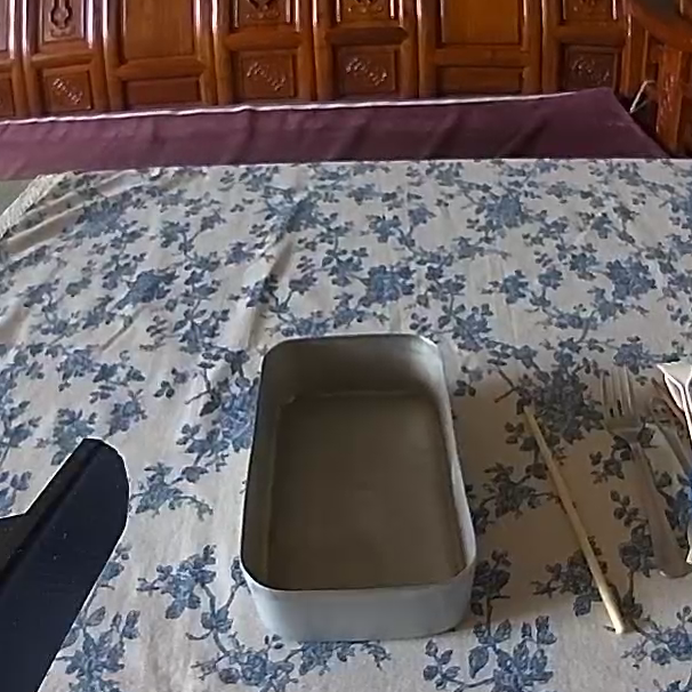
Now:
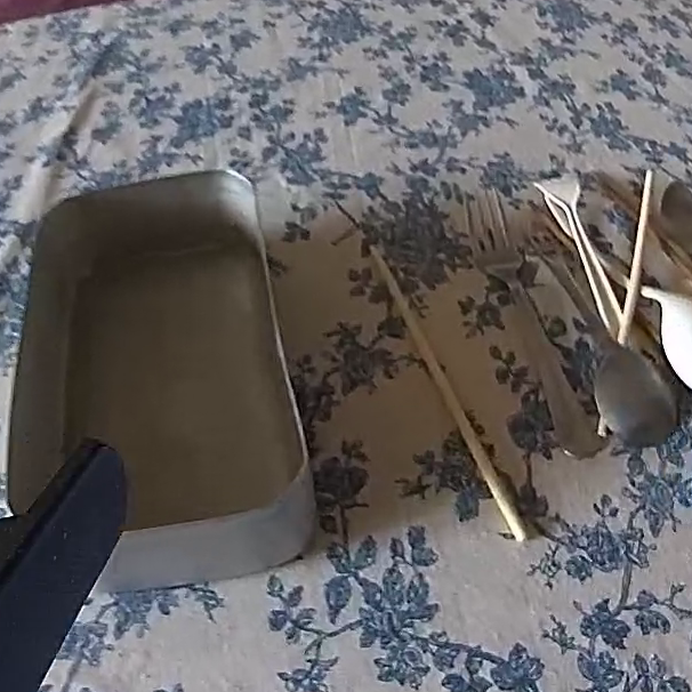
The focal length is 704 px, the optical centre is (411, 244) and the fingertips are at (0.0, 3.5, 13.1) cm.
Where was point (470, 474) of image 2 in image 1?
[587, 583]
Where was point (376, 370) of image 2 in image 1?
[522, 501]
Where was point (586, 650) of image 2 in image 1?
out of view
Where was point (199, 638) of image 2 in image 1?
[368, 681]
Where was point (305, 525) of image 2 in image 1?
[461, 608]
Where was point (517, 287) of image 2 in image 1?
[637, 447]
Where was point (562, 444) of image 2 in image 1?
[659, 567]
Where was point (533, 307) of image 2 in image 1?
[647, 463]
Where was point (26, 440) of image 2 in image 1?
[246, 526]
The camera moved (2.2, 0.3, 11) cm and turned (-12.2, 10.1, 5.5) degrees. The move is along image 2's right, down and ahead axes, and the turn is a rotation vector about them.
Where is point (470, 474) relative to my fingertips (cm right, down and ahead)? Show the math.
In image 1: (587, 583)
Lens distortion: too large to triangulate
Estimated depth ≈ 30.1 cm
Right of the camera ≈ 2.7 cm
Down from the camera ≈ 10.3 cm
Offset = (right, down, depth) - fingertips = (2.7, 10.3, 30.1) - (0.0, 3.5, 13.1) = (2.7, 6.8, 17.0) cm
Would closing now pinch that exact spot? no
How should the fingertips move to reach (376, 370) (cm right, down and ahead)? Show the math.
In image 1: (522, 501)
Lens distortion: too large to triangulate
Estimated depth ≈ 34.5 cm
Right of the camera = (x - centre x) * depth / focal length = (376 - 411) * 34.5 / 704 = -1.7 cm
Down from the camera = (y - centre y) * depth / focal length = (370 - 244) * 34.5 / 704 = 6.2 cm
Offset = (right, down, depth) - fingertips = (-1.7, 6.2, 34.5) - (0.0, 3.5, 13.1) = (-1.7, 2.7, 21.4) cm
Would closing now pinch that exact spot? no
